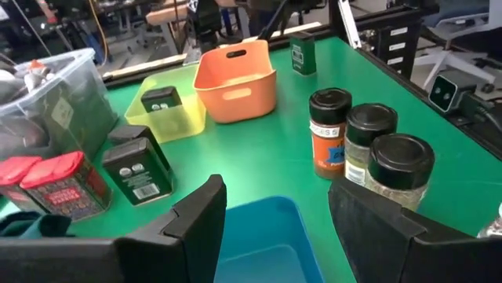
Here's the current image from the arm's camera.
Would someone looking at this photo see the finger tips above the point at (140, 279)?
yes
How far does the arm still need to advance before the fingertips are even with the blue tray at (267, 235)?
110 millimetres
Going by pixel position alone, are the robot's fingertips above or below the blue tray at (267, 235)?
above
